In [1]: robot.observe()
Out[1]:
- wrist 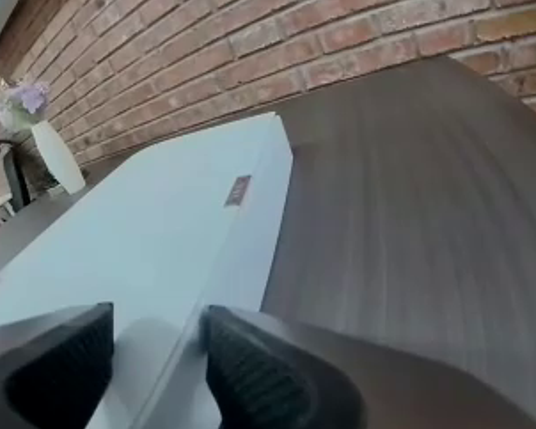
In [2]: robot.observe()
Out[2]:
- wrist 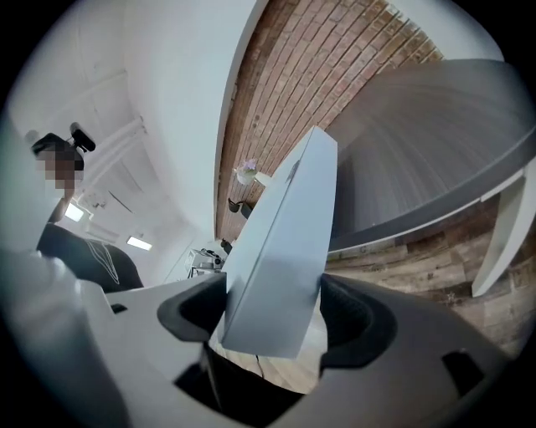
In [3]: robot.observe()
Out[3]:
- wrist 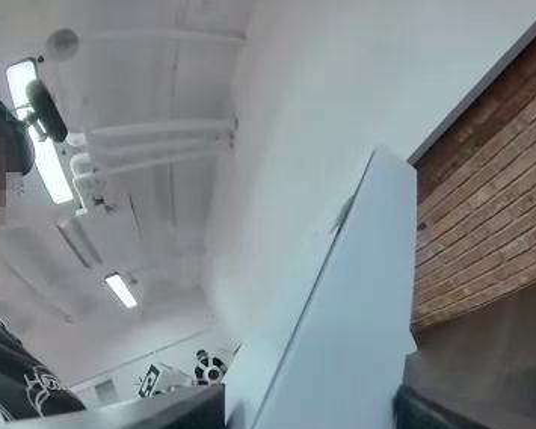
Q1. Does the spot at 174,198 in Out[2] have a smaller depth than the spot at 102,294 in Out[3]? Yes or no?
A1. Yes.

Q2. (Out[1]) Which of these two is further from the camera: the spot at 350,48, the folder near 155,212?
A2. The spot at 350,48.

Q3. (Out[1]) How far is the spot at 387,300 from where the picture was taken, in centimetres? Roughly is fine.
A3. Roughly 17cm.

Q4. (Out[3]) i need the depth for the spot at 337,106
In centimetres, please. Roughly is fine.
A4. Roughly 111cm.

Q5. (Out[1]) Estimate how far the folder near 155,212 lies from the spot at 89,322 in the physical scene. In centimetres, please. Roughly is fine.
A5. Roughly 9cm.

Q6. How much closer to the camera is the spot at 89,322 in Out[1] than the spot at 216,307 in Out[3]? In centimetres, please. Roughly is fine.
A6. 392cm.

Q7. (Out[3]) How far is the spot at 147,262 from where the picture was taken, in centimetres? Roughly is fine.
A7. Roughly 330cm.

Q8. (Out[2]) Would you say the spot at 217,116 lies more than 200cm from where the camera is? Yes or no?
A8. No.

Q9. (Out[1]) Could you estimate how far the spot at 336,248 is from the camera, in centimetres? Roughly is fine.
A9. Roughly 22cm.

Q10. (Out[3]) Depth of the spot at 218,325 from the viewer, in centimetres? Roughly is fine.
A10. Roughly 412cm.

